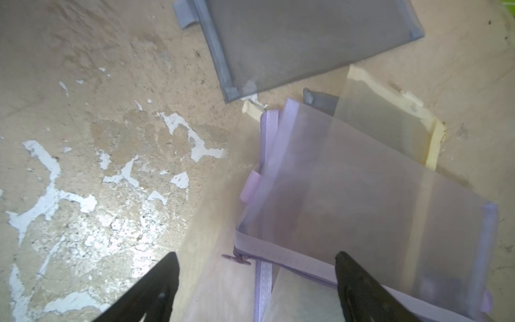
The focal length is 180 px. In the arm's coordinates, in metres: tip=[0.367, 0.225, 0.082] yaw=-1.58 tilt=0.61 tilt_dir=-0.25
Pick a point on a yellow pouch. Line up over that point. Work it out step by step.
Yellow pouch: at (389, 117)
Going straight down, the gripper lands at: (250, 244)
Offset right in the image ≈ 0.129 m
Offset up in the image ≈ 0.097 m
Image right, in the arm's axes = (cos(yaw), sin(yaw)) = (cos(-1.58), sin(-1.58)) = (-0.009, -1.000)
Image up, in the arm's axes = (-sin(yaw), cos(yaw)) = (1.000, -0.009)
Move = offset right · image right + offset up · image up = 0.129 · (-0.009, -1.000) + 0.097 · (1.000, -0.009) = (0.096, -0.130) m
Target = tip + move = (0.367, 0.225) + (0.096, -0.130) = (0.463, 0.095) m
Length of the move = √(0.096² + (-0.130)²) = 0.162 m
Lined up before the move (within 0.02 m)? 0.162 ≥ 0.02, so no
